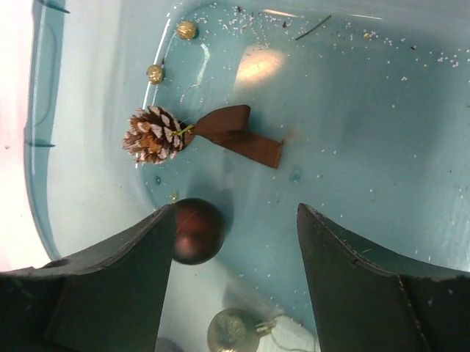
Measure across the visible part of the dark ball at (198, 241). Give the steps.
True size: about 4.4 cm
Edges: (197, 264), (201, 199)
Size in the image = sqrt((201 - 197)^2 + (264 - 199)^2) = 65 px
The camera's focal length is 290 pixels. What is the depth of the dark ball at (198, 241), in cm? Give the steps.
Distance from the camera = focal length * true size / size in the image = 290 * 4.4 / 65 = 19.6 cm
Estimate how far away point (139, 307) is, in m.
0.094
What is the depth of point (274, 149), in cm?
18.7
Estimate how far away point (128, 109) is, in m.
0.276
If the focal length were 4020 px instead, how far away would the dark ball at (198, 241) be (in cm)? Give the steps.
Distance from the camera = focal length * true size / size in the image = 4020 * 4.4 / 65 = 272.1 cm
